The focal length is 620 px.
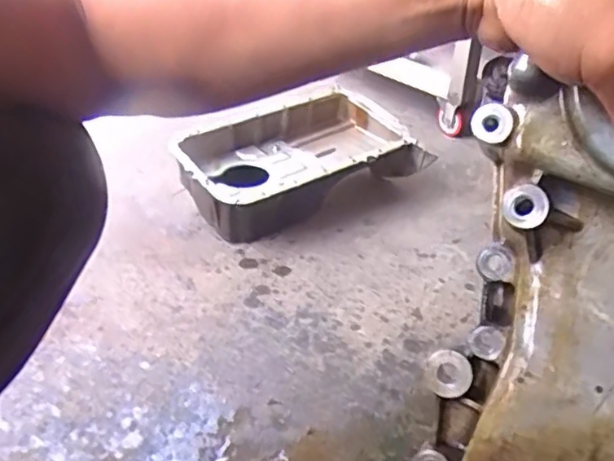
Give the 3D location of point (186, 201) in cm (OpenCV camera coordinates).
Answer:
(-22.5, -5.4, 116.0)

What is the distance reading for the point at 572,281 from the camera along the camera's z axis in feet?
0.95

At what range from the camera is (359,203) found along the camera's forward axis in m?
1.19

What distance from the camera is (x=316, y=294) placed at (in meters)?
0.93

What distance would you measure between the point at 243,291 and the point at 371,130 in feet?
1.57

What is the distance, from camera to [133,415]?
0.73m

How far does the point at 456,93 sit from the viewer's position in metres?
1.41

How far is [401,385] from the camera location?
0.78 m

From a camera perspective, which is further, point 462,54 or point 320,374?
point 462,54

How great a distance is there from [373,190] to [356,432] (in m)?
0.62

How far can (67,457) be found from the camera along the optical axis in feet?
2.22

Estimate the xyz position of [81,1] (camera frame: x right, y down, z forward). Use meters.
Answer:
(-0.123, -0.125, 0.340)

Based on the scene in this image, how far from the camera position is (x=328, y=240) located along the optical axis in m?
1.07

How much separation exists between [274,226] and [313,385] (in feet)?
1.24

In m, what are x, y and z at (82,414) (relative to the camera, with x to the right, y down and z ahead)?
(-0.263, 0.216, 0.730)

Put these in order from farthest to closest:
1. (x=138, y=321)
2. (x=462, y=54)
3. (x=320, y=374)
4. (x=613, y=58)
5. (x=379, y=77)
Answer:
1. (x=379, y=77)
2. (x=462, y=54)
3. (x=138, y=321)
4. (x=320, y=374)
5. (x=613, y=58)

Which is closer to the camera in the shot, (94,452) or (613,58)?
(613,58)

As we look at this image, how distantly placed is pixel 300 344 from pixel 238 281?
0.581 ft

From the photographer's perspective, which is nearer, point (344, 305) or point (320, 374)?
point (320, 374)

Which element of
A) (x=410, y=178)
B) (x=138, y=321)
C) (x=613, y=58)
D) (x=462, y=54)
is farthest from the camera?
(x=462, y=54)

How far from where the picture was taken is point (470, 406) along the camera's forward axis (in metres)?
0.32

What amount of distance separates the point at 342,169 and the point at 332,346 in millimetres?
381

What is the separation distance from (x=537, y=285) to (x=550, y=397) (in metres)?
0.05
